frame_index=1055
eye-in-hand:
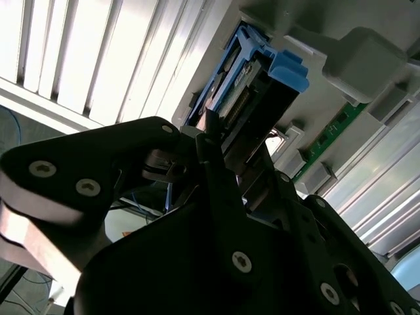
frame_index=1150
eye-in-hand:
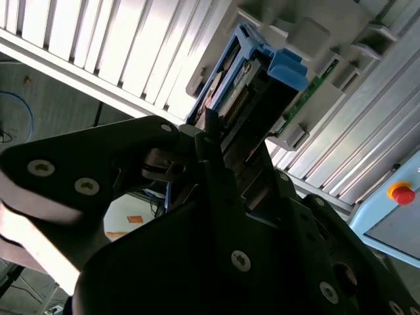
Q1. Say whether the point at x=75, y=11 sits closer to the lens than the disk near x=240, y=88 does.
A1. Nope

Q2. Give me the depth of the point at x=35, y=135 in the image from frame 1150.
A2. Estimated at 144 centimeters.

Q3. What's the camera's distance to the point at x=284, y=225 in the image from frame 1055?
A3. Estimated at 9 centimeters.

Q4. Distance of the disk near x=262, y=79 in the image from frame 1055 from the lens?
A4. Close to 13 centimeters.

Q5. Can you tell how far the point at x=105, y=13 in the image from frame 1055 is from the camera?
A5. 25 centimeters.

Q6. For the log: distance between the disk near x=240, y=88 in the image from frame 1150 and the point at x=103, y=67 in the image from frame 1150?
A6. My estimate is 32 centimeters.

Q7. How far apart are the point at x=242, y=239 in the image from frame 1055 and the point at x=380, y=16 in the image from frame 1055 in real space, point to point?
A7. 26 centimeters

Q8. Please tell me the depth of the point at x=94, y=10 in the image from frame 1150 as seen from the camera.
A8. About 35 centimeters.

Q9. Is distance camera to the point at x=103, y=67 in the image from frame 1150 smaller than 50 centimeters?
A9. Yep

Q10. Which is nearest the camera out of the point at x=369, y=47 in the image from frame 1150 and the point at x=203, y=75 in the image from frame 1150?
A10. The point at x=369, y=47 in the image from frame 1150 is in front.

